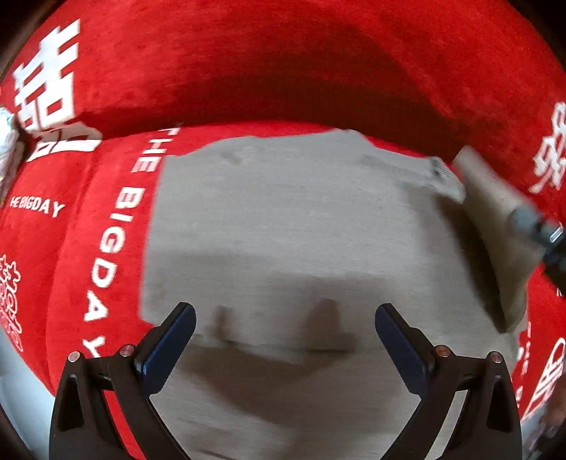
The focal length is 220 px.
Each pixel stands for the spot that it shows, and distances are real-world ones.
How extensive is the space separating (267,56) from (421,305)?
0.257m

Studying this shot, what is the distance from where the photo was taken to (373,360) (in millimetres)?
145

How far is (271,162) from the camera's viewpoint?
0.649ft

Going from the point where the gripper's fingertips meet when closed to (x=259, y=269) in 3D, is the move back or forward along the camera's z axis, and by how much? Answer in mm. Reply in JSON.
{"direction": "forward", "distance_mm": 28}

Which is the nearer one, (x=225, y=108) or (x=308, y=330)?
(x=308, y=330)

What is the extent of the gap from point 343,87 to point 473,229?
217mm

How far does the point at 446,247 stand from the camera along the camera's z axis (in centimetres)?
17.9

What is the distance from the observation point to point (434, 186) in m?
0.210

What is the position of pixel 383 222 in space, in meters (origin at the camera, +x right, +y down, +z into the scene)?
(0.088, -0.016, 0.181)

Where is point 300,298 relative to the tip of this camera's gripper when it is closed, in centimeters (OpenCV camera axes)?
(1.1, 0.6, 2.2)

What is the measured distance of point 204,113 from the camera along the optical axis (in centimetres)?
21.5

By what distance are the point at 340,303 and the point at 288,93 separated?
19.9 cm

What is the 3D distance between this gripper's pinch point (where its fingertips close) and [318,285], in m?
0.036

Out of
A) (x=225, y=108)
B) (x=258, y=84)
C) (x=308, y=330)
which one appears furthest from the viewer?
(x=225, y=108)

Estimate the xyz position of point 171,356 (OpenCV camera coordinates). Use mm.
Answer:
(-50, 51, 77)

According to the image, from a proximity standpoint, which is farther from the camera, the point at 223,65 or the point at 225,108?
the point at 225,108

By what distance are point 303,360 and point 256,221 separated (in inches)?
4.42

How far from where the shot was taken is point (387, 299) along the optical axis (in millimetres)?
158

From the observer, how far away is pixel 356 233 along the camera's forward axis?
6.86 inches

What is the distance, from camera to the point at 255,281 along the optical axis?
15.5 centimetres

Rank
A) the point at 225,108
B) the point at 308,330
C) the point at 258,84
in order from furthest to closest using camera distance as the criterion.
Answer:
the point at 225,108
the point at 258,84
the point at 308,330

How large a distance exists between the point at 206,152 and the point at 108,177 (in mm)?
155

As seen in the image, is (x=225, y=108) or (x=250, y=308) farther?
(x=225, y=108)

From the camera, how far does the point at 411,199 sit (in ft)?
0.647

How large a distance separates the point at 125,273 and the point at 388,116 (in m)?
0.304

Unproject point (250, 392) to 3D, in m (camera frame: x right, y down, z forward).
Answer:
(-0.025, 0.111, 0.132)

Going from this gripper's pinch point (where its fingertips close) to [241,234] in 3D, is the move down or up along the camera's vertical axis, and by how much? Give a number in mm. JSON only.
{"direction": "up", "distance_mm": 39}
